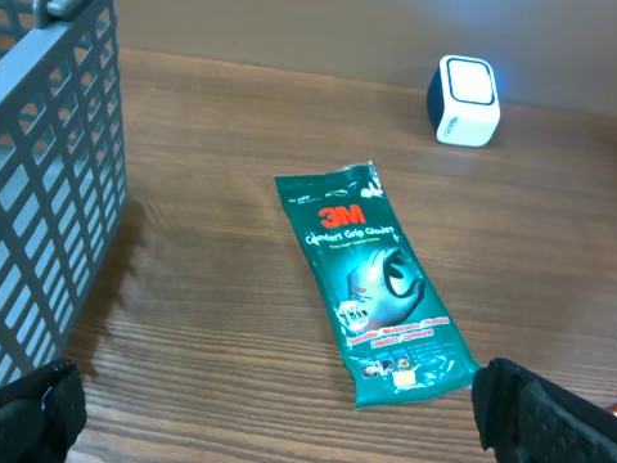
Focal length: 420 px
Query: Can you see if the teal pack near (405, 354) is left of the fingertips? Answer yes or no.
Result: No
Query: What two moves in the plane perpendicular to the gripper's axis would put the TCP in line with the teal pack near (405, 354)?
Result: Right 11.3 cm, then down 20.4 cm
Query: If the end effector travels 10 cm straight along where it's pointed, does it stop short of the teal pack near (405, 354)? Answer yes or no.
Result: Yes
